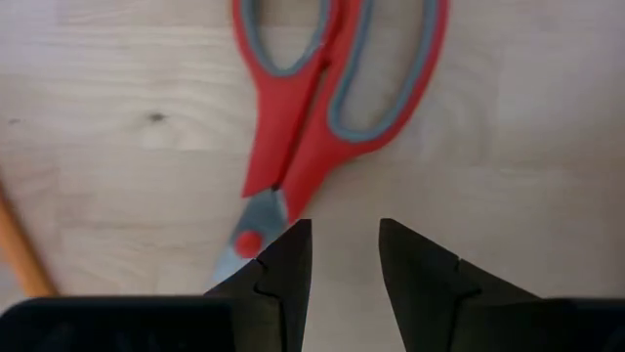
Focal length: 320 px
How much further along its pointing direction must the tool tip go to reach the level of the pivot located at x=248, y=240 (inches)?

approx. 0.4 inches

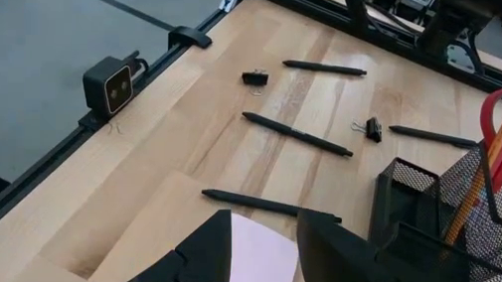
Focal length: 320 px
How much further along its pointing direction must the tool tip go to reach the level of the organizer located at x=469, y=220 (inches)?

approx. 6.5 inches

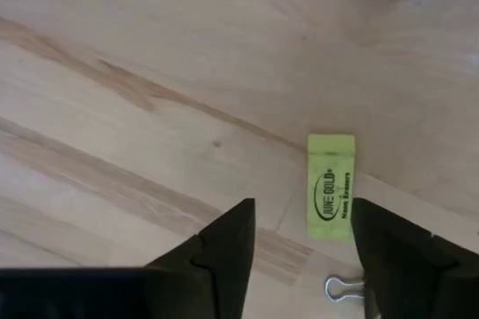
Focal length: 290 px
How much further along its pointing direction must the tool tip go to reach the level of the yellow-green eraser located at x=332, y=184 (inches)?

approx. 0.8 inches

